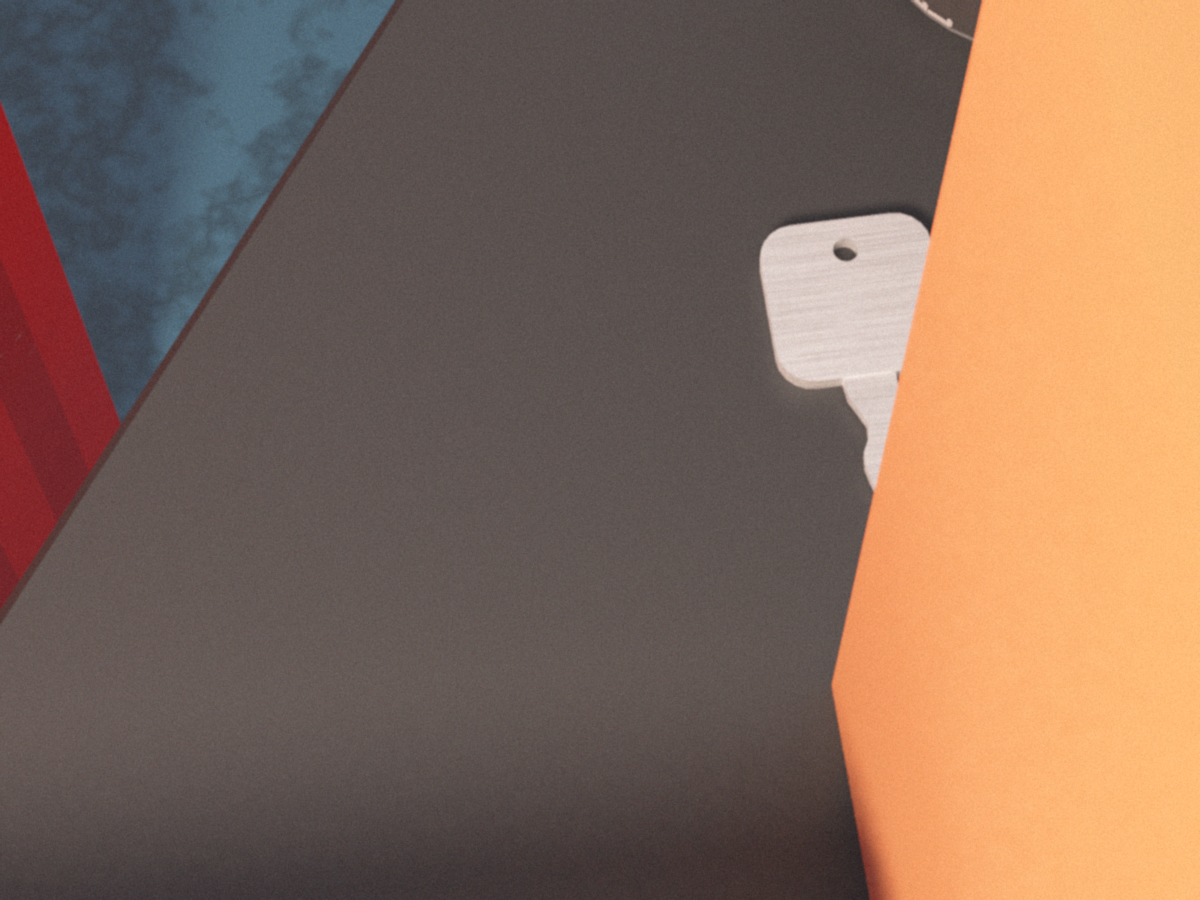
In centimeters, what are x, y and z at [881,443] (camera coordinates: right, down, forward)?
(4.2, -0.1, 44.4)

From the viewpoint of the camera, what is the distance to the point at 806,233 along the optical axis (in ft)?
1.50

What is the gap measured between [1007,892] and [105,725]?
0.17m

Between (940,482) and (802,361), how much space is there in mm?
135

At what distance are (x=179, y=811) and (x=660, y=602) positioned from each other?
7.6cm

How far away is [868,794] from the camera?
1.336ft

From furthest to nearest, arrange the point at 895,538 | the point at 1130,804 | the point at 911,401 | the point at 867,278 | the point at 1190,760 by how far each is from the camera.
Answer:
the point at 867,278 → the point at 895,538 → the point at 911,401 → the point at 1130,804 → the point at 1190,760

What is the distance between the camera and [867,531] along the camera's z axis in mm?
375

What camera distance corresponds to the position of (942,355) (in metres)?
0.30

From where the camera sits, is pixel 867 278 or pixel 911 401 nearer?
pixel 911 401

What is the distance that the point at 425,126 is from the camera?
0.47 m

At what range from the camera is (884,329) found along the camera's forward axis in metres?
0.45

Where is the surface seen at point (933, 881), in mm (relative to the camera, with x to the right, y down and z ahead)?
(40, 52, 357)

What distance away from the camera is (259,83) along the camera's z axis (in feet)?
4.59

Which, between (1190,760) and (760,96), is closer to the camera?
(1190,760)

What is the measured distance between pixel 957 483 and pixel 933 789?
0.06 meters

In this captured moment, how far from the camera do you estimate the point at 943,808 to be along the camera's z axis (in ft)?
1.12

